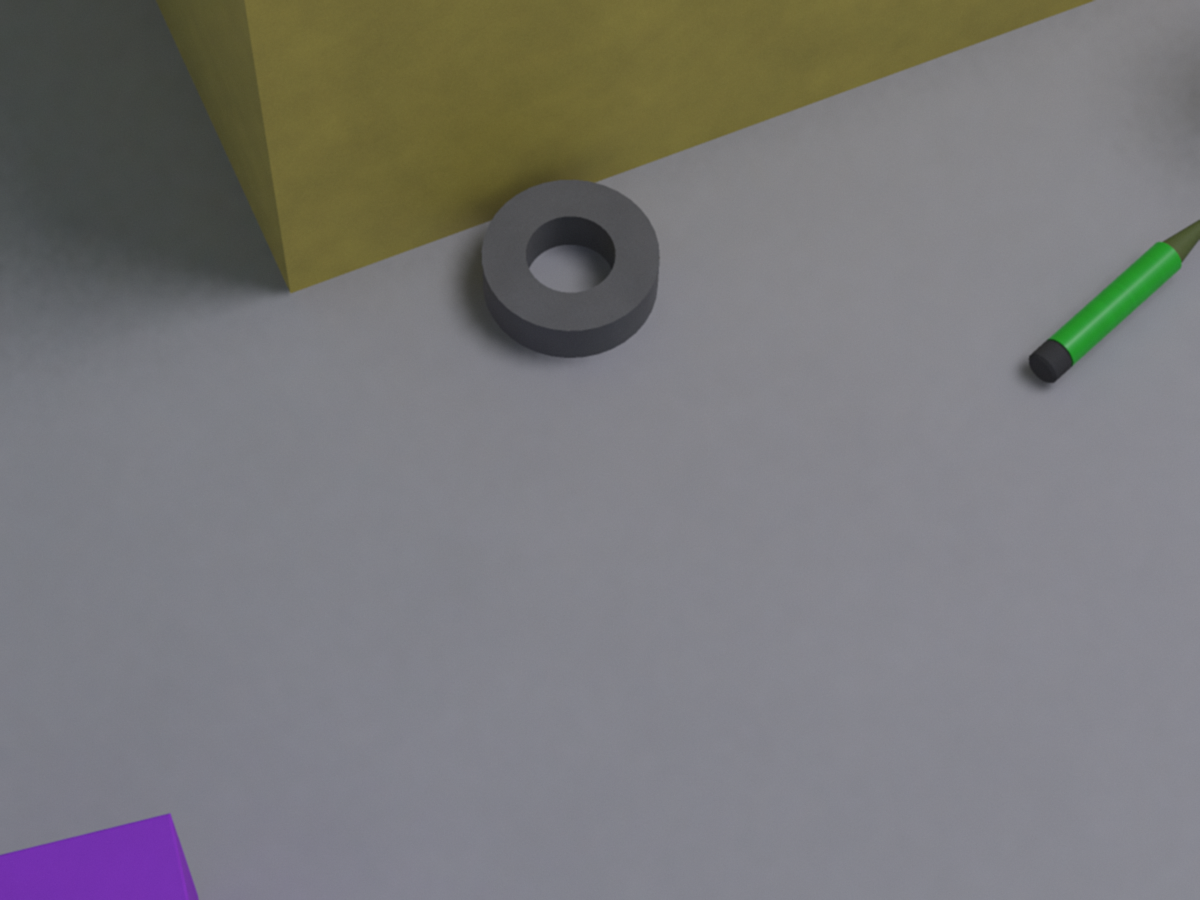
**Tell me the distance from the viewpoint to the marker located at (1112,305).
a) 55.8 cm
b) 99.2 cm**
b)

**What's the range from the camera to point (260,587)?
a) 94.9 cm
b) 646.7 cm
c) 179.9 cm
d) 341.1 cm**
a)

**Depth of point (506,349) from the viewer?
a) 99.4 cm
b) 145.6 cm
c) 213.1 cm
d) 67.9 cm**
a)

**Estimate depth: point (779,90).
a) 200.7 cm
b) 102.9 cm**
b)

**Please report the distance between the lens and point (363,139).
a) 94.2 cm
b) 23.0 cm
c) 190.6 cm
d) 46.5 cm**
a)

